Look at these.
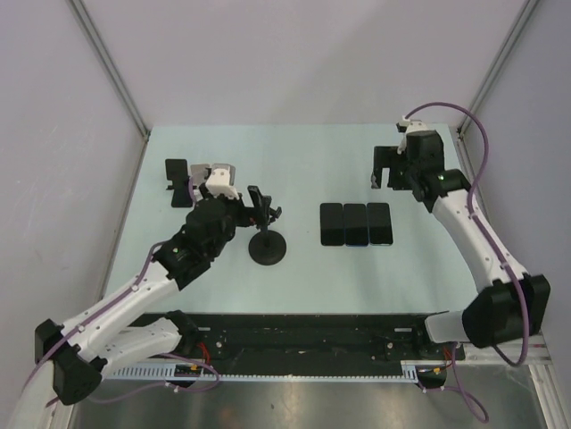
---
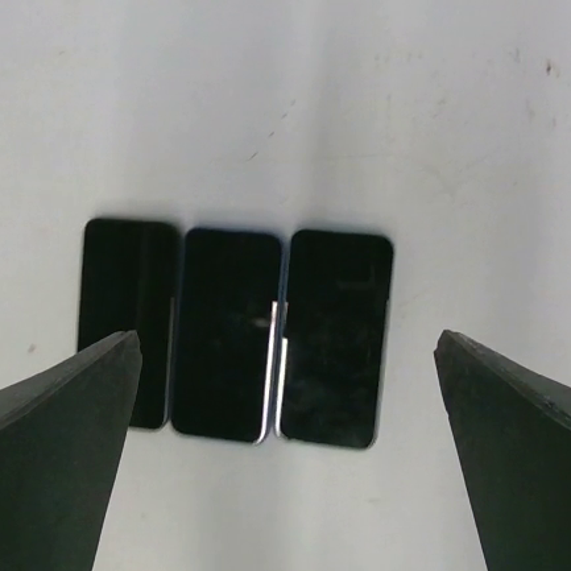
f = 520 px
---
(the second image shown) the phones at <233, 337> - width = 2.6 inches
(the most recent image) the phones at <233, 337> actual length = 5.7 inches
